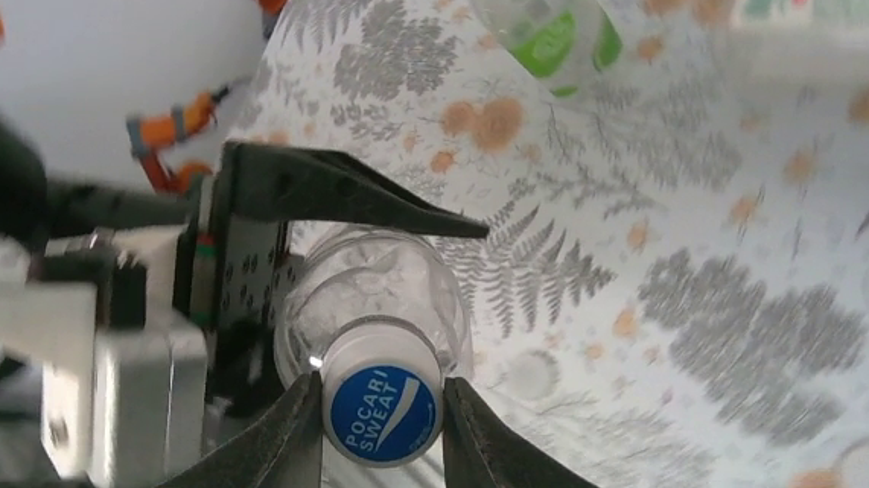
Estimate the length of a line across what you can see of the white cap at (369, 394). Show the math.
Actual span ≈ 2.7 cm
Endpoints: (323, 394), (442, 394)
Apparent span = 442 − 323 = 119 px
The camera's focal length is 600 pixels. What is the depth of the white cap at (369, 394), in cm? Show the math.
Depth = focal length × actual span / apparent span = 600 × 2.7 / 119 = 13.6 cm
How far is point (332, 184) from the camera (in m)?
0.207
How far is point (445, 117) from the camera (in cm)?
51.6
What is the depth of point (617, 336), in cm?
39.2
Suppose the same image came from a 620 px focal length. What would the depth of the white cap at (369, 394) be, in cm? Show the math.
Depth = focal length × actual span / apparent span = 620 × 2.7 / 119 = 14.1 cm
